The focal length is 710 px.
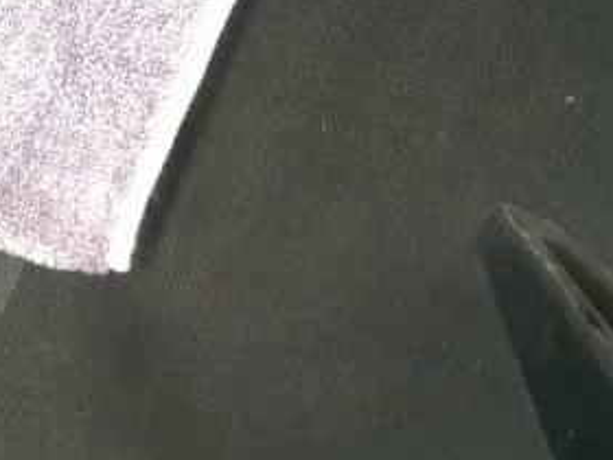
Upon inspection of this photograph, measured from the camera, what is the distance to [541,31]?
0.681 ft

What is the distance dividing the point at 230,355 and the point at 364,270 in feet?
0.149

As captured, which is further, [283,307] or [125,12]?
[283,307]

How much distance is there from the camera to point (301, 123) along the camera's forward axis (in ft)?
0.643

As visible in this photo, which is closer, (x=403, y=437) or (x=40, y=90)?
(x=40, y=90)

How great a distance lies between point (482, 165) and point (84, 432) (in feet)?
0.450

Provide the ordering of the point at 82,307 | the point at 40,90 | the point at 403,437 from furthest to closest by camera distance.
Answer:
the point at 403,437
the point at 82,307
the point at 40,90

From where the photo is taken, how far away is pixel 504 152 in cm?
21.3

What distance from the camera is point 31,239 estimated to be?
17.9cm

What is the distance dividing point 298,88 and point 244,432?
102mm

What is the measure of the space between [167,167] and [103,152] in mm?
18

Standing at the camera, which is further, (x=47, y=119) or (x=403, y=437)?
(x=403, y=437)

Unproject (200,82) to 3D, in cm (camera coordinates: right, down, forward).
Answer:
(-2.8, -3.8, 18.2)

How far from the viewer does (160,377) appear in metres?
0.202

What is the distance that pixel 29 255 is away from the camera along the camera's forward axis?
0.180 metres

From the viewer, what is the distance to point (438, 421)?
22.9 centimetres

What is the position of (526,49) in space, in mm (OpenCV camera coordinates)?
(57, -48, 208)

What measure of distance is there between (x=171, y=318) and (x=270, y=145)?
0.056m

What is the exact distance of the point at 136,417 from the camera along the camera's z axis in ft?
0.667

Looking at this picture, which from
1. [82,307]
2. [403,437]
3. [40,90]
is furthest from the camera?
[403,437]

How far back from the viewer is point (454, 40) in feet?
0.661

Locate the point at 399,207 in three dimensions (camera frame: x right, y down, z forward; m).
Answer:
(0.025, -0.006, 0.209)

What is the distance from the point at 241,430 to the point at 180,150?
86mm
